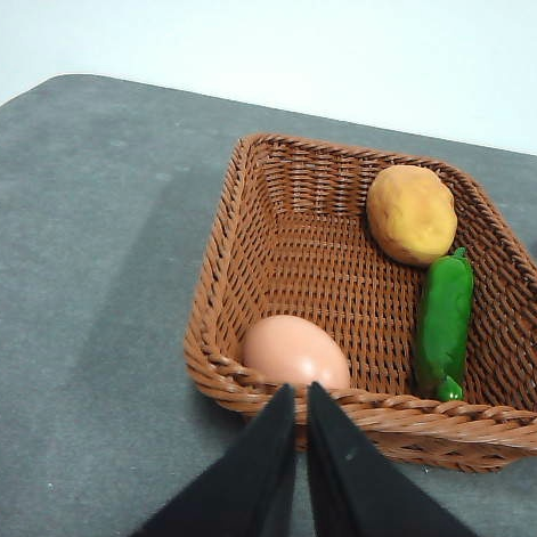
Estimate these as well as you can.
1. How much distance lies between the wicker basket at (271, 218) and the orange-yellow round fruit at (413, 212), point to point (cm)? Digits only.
11.2
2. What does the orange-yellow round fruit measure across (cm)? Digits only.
6.6
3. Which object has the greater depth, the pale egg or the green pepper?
green pepper
